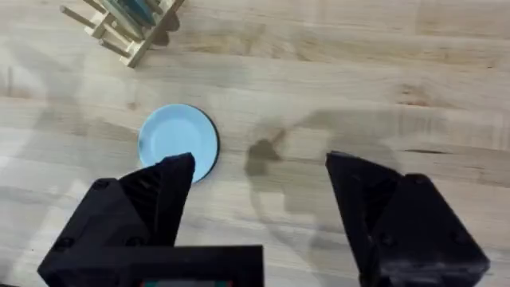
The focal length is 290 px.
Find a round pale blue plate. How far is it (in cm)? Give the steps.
Position in the image: (178, 131)
Endpoints: (142, 127), (218, 153)
Span in pixels = sqrt((218 - 142)^2 + (153 - 127)^2) = 80 px
True span: about 11.6 cm
Distance = focal length * true span / span in pixels = 290 * 11.6 / 80 = 42.0 cm
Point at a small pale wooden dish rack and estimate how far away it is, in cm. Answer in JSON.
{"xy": [101, 33], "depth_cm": 42.0}
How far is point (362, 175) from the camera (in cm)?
15.7
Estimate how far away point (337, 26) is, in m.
0.387
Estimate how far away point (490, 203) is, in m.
0.368
